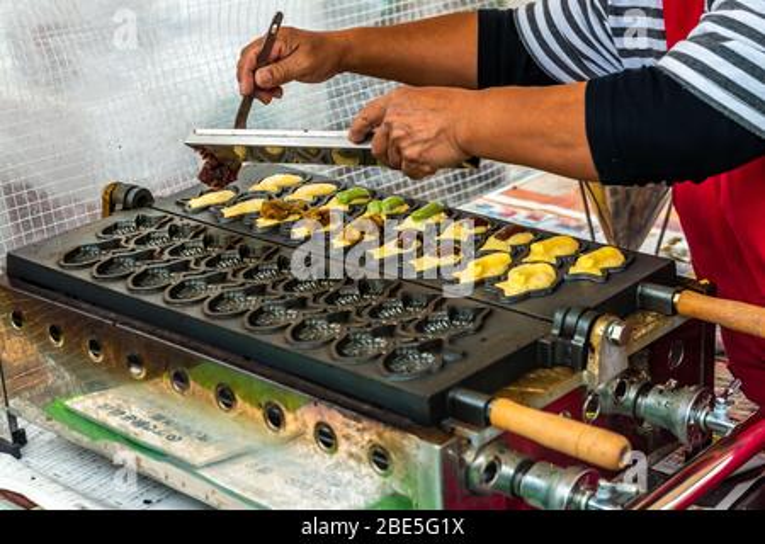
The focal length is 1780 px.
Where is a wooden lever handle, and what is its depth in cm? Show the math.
Pixel: (561, 434)
Opposite edges: (490, 408), (628, 456)
Apparent span = sqrt((628 - 490)^2 + (456 - 408)^2) = 146 px
True span ≈ 12.5 cm
Depth = focal length * true span / apparent span = 1780 * 12.5 / 146 = 152.4 cm
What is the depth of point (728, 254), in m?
2.033
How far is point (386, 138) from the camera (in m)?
1.866
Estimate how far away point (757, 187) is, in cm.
194.7
